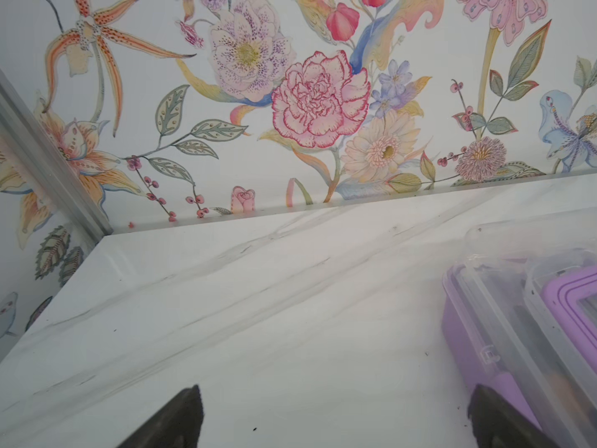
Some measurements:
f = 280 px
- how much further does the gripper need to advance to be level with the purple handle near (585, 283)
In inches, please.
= 4
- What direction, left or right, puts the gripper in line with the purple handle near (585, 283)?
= right
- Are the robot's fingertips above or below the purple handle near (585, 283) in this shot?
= below
